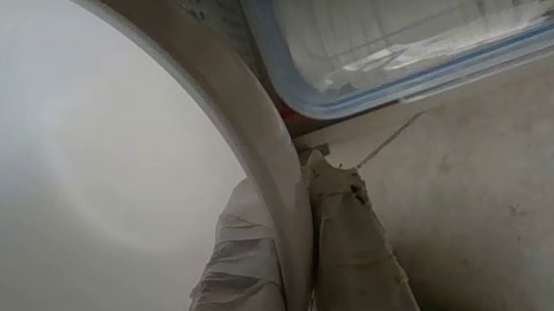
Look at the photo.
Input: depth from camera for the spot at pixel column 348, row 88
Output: The camera is 382 millimetres from the spot at pixel column 348, row 88.
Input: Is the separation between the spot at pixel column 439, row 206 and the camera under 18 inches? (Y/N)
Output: N
